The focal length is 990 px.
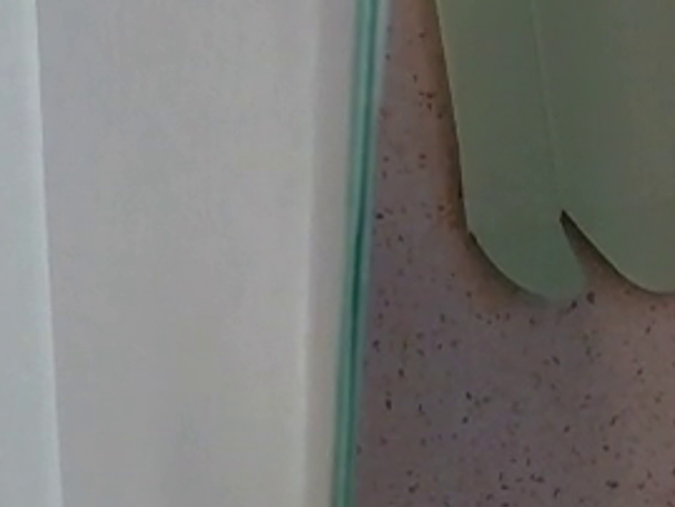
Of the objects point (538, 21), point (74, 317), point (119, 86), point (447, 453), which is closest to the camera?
point (119, 86)

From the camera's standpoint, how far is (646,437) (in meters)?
0.381

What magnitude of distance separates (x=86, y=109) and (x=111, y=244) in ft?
0.071

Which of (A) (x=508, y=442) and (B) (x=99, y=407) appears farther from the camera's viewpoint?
(A) (x=508, y=442)

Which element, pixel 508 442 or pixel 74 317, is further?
pixel 508 442

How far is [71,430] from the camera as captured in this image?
16.5 cm

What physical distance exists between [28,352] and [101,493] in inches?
1.34

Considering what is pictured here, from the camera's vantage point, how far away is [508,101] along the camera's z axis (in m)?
0.366

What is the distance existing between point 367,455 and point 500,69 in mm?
146

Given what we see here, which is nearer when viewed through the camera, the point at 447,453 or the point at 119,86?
the point at 119,86

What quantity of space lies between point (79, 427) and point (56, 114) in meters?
0.051

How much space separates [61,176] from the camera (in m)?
0.160

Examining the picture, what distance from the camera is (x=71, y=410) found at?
0.165m

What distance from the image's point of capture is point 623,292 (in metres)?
0.387

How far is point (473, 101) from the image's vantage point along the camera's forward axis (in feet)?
1.180

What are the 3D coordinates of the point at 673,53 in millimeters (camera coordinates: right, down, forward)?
(133, -78, 411)

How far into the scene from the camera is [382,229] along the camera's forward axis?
1.134 ft

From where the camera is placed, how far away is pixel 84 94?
0.150 meters

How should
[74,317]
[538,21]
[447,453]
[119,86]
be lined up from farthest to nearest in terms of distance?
[538,21] > [447,453] > [74,317] > [119,86]

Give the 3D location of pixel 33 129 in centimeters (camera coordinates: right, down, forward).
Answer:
(-5.1, -2.1, 16.9)

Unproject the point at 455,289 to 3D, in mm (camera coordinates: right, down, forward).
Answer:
(42, 14, 355)

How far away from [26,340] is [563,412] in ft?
0.793
